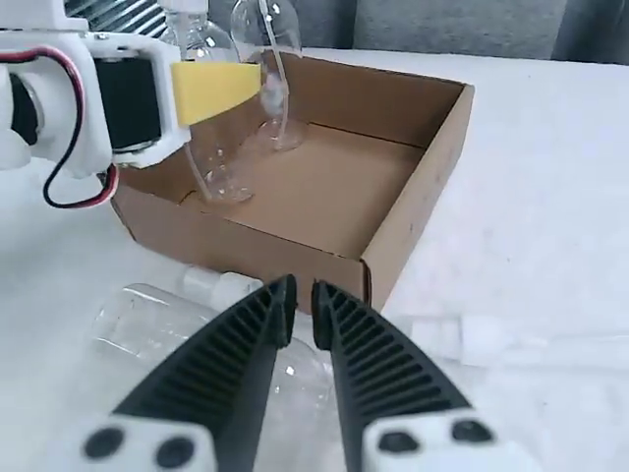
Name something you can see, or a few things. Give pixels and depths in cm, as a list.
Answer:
- brown cardboard box (417, 192): 21.5 cm

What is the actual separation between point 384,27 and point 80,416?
1.442ft

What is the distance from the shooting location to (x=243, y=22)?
279 millimetres

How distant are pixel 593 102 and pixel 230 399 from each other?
385 mm

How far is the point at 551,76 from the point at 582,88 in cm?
3.0

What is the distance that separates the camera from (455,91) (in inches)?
11.21

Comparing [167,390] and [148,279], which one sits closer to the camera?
[167,390]

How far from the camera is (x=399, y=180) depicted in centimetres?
29.9

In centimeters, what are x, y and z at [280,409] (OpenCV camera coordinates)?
(-1.8, 7.4, 18.9)

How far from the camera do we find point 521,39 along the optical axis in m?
0.447

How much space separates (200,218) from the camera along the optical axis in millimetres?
212

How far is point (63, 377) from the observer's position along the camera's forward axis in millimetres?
211

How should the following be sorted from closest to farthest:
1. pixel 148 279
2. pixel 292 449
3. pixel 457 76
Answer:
pixel 292 449, pixel 148 279, pixel 457 76

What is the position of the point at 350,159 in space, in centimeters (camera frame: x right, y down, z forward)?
(2.0, -5.5, 32.0)

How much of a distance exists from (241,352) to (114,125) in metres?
0.109

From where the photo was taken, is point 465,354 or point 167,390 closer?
point 167,390

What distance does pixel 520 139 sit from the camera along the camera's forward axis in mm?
330

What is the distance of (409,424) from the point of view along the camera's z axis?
7.7 centimetres
